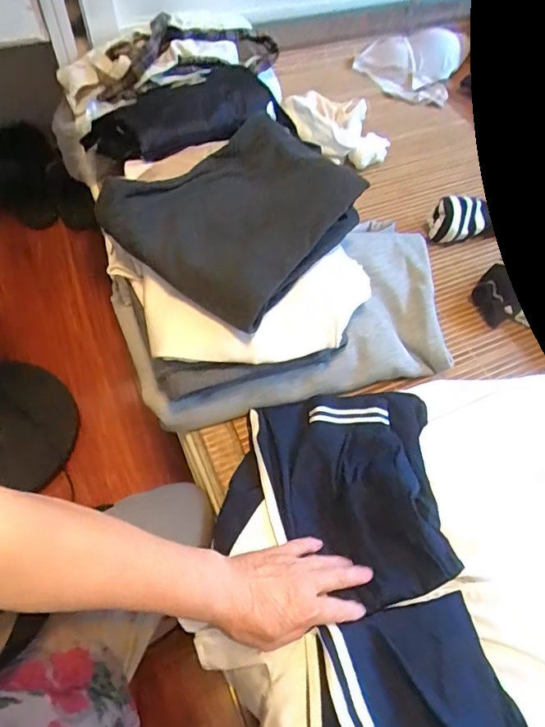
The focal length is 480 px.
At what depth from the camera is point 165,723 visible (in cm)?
82.5

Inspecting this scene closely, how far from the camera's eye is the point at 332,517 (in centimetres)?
51.9

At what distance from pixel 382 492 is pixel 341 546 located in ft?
0.235

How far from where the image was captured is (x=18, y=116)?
3.771ft

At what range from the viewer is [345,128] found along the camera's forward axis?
0.858 metres

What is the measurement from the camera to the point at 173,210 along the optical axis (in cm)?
51.1

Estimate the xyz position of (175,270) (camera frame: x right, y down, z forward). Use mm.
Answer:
(-99, -95, 492)

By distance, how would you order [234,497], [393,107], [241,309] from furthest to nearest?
[393,107] > [234,497] > [241,309]

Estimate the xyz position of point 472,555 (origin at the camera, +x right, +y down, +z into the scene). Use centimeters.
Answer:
(21.5, 20.6, 51.7)

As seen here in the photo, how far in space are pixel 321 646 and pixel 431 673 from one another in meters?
0.104

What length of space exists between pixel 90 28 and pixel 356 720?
3.646 ft

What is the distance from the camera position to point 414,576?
19.15 inches

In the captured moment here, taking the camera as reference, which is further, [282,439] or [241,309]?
[282,439]

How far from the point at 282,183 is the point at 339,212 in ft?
0.229

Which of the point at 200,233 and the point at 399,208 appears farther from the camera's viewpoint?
the point at 399,208

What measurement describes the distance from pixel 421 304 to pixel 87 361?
100.0 centimetres

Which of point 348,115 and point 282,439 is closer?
point 282,439

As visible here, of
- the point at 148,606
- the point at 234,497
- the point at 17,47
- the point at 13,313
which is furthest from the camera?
the point at 13,313

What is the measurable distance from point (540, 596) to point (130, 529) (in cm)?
42.7

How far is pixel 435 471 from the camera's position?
0.568 meters

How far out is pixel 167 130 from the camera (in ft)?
2.232

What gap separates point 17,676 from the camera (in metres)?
0.370

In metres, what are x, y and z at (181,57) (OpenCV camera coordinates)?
(-0.143, -0.481, 0.757)
